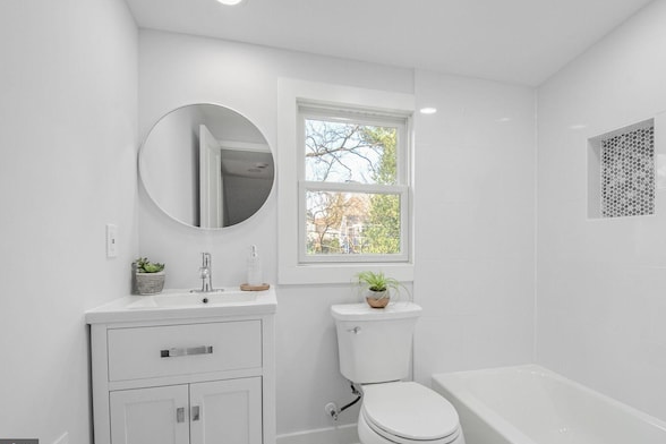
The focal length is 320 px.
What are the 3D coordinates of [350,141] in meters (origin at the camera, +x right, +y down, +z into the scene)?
(0.11, -0.50, 1.99)

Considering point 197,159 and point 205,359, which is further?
point 197,159

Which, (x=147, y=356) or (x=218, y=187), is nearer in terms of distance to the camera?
(x=147, y=356)

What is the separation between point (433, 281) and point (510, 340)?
68cm

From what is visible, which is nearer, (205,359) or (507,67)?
(205,359)

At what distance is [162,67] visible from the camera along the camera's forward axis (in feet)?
5.24

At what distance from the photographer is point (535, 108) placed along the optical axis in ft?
7.13

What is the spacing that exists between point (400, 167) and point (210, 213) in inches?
46.7

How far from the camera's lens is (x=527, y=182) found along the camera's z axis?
214cm

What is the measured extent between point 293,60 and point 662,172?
1.83m

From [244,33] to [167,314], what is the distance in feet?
4.58

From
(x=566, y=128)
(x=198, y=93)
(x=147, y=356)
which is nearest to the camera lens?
(x=147, y=356)

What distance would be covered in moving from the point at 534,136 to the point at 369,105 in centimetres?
115

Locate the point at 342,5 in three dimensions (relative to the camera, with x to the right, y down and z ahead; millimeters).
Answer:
(41, -987, 1465)

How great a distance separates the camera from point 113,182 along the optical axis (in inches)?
50.4

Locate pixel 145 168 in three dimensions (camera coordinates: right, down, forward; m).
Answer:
(-0.93, -0.27, 1.56)

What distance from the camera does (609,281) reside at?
5.56ft

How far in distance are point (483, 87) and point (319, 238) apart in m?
1.42

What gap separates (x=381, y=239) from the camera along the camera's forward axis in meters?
2.00

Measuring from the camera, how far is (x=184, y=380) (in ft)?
3.83

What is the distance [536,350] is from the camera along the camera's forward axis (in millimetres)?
2137

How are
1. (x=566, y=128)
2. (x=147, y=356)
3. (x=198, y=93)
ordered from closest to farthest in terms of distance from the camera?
(x=147, y=356), (x=198, y=93), (x=566, y=128)

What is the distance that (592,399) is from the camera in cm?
171
